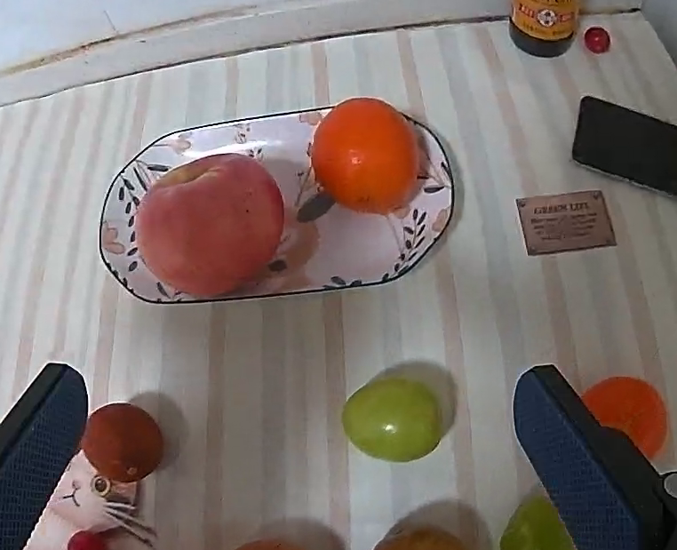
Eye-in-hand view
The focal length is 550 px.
> Looking from the camera, how much further away is the point at 456,305 than the point at 185,263?
Options: 4.0 centimeters | 1.7 centimeters | 6.2 centimeters | 2.6 centimeters
6.2 centimeters
> Order the point at 537,40 and the point at 583,451 by distance to the camera: which is closest?
Options: the point at 583,451 | the point at 537,40
the point at 583,451
> How far would I have to move to get from the point at 537,40 to the point at 583,451 in a straight line?
Options: 45.1 centimeters | 89.4 centimeters
45.1 centimeters
> If I'm looking through this camera, how far away is the point at 202,115?
Options: 32.7 centimeters | 48.4 centimeters | 22.0 centimeters | 14.9 centimeters
48.4 centimeters
> Say the depth of the point at 403,394.
Options: 22.8 centimeters | 16.2 centimeters | 32.3 centimeters
32.3 centimeters
> Say the depth of the point at 391,498.
Options: 136.9 centimeters | 33.8 centimeters | 68.0 centimeters | 275.3 centimeters
33.8 centimeters
